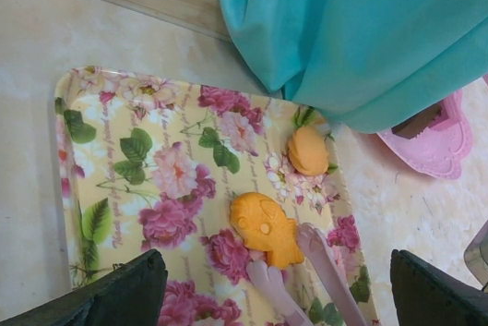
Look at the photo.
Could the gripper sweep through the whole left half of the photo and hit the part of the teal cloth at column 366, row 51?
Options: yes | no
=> no
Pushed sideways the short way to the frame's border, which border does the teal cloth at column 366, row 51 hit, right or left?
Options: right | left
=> right
